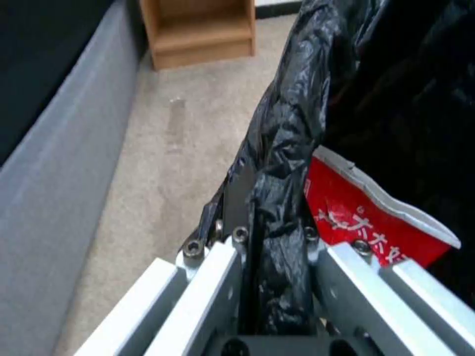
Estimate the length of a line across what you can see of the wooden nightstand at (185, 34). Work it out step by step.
True span ≈ 39.5 cm
Edges: (147, 34), (255, 34)
Apparent span = 255 − 147 = 108 px
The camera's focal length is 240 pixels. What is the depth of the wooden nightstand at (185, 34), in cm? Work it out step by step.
Depth = focal length × true span ÷ apparent span = 240 × 39.5 ÷ 108 = 87.8 cm
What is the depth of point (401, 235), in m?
0.222
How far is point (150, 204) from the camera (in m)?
0.541
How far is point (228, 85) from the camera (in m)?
0.832
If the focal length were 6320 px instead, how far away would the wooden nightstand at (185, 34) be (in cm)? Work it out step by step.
Depth = focal length × true span ÷ apparent span = 6320 × 39.5 ÷ 108 = 2311.5 cm
